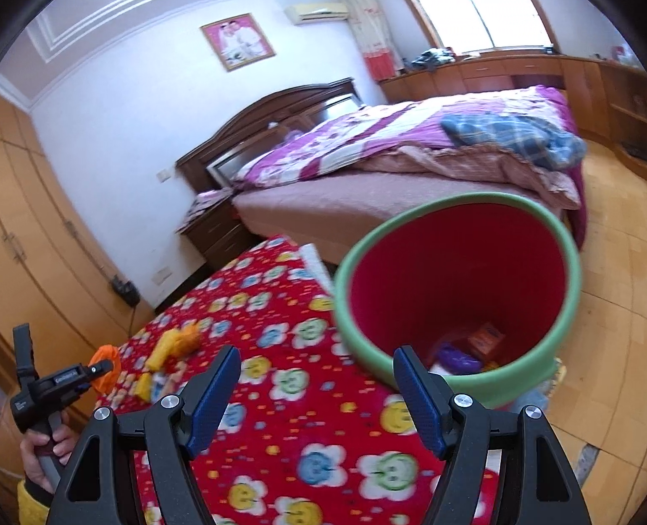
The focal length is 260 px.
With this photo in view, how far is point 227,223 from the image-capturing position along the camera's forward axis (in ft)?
5.92

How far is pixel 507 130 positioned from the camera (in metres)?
0.41

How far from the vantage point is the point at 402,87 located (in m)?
2.55

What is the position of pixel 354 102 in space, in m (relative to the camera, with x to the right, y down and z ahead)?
(0.353, -1.805, 2.500)

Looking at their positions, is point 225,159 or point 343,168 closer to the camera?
point 343,168

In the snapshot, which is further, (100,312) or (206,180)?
(206,180)

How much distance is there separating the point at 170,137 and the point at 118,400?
208.3cm

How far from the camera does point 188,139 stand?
5.829 ft

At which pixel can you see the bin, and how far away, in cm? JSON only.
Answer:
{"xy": [456, 283], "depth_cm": 34.3}

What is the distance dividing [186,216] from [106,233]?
72.5cm

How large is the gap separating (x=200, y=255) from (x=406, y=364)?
2034 millimetres

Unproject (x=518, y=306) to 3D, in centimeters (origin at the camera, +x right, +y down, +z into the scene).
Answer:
(26.9, 5.6, 28.0)

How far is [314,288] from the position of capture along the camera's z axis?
31.9 centimetres

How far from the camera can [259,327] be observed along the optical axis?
0.31 meters

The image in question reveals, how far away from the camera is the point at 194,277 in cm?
205.0

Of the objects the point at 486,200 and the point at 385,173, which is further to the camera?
the point at 385,173

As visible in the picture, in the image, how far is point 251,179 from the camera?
1.66 meters

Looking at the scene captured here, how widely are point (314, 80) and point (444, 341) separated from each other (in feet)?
9.29
